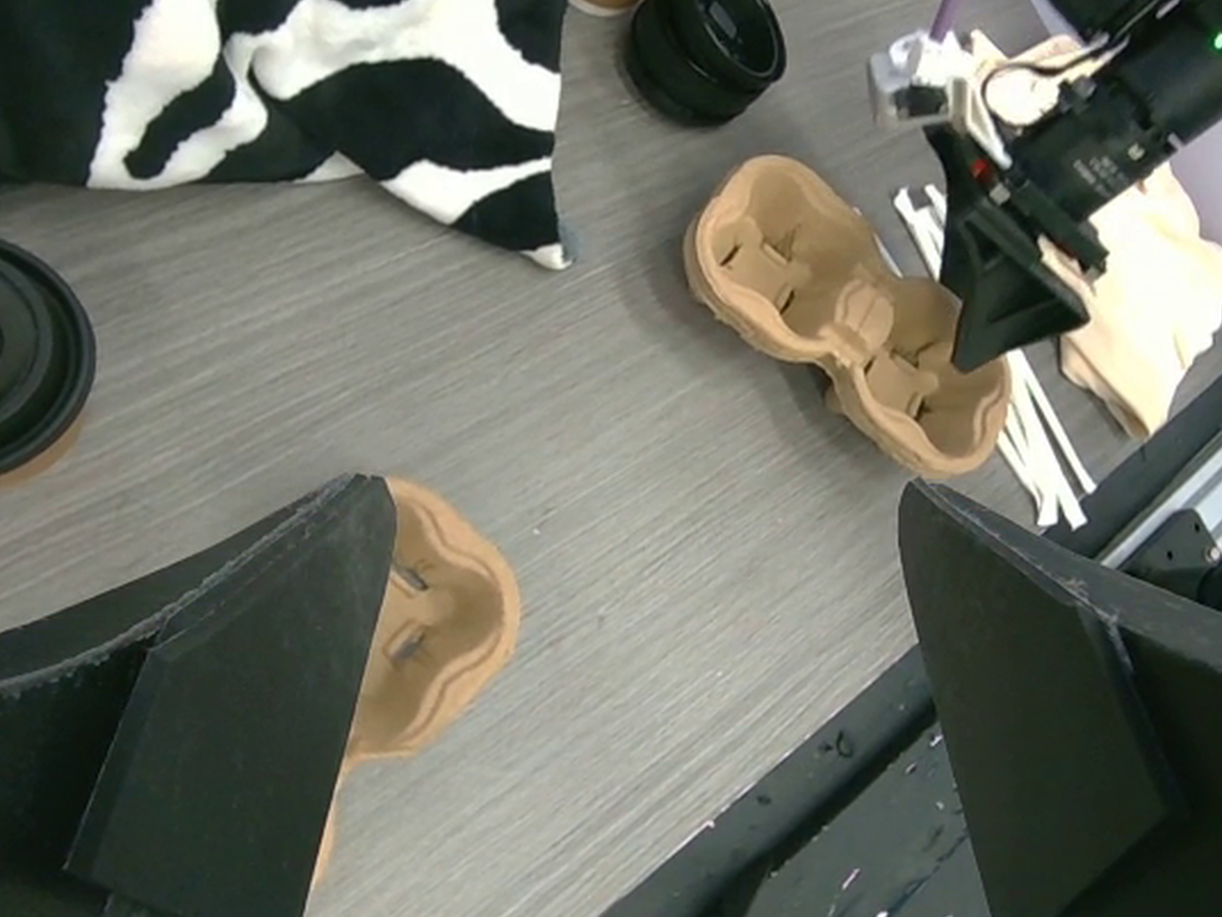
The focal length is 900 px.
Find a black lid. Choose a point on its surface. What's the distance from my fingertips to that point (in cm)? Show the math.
Where the fingertips would meet: at (643, 493), depth ≈ 14.9 cm
Black lid: at (10, 327), depth ≈ 29.5 cm
Forward = object depth - fingertip depth = 29.5 - 14.9 = 14.6 cm
Right of the fingertips ≈ -21.4 cm
Down from the fingertips ≈ -3.7 cm
Straight-line distance = sqrt(forward^2 + right^2 + down^2) = sqrt(14.6^2 + (-21.4)^2 + (-3.7)^2) = 26.2 cm
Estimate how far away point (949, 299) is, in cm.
52.9
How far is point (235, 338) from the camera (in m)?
0.419
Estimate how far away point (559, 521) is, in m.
0.461
